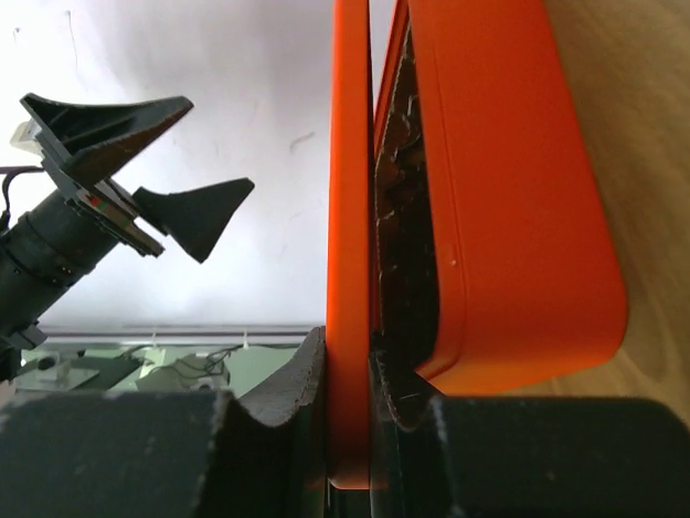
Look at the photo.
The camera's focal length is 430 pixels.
Does the spot at pixel (x=193, y=304) or the spot at pixel (x=671, y=352) sit farther from the camera?
Answer: spot at pixel (x=193, y=304)
As seen in the photo, which lies farther from the camera: the spot at pixel (x=44, y=73) or the spot at pixel (x=190, y=358)?
Answer: spot at pixel (x=190, y=358)
Between the spot at pixel (x=573, y=193) and the spot at pixel (x=130, y=374), which is nearer the lens?
Answer: spot at pixel (x=573, y=193)
Give me the depth of the spot at pixel (x=109, y=330). In centimeters, please. Number only.
Answer: 78.2
Tell me the distance between the spot at pixel (x=193, y=304) and the spot at pixel (x=190, y=358). In centimeters, please. Number only.
Answer: 10.9
Q: distance between the spot at pixel (x=44, y=73) and the spot at pixel (x=671, y=352) (centimeters)? Number only.
Answer: 51.9
